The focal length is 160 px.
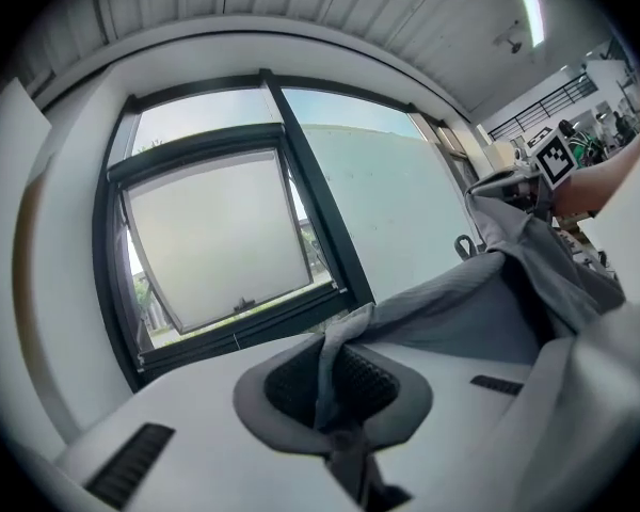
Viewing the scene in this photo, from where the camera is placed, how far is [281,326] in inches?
20.00

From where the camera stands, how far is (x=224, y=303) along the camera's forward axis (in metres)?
0.71

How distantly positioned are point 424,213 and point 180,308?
1559mm

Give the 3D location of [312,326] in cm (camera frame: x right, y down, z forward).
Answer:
(-2.9, 25.4, 54.7)

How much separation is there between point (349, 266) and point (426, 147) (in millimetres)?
1612

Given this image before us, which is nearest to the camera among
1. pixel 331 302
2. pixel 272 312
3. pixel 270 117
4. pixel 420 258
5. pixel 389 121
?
pixel 272 312

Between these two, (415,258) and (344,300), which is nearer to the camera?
(344,300)

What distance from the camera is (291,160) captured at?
631mm

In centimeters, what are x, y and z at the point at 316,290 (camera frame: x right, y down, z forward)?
(-1.4, 12.5, 57.1)

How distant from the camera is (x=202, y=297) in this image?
2.176ft

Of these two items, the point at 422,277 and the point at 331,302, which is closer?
the point at 331,302

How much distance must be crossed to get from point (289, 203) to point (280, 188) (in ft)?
0.28

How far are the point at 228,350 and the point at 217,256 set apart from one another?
1.368 feet

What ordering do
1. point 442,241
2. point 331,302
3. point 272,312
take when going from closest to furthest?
point 272,312 → point 331,302 → point 442,241

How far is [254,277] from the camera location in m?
0.75

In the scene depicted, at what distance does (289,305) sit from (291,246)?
0.34m

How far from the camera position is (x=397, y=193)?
0.92 metres

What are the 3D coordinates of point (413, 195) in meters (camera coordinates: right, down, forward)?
(0.647, -0.421, 0.982)

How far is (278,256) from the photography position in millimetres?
775

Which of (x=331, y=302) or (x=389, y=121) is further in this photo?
(x=389, y=121)

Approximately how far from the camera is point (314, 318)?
55.2cm

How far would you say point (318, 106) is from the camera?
87.4 centimetres

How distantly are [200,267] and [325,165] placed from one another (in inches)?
31.28
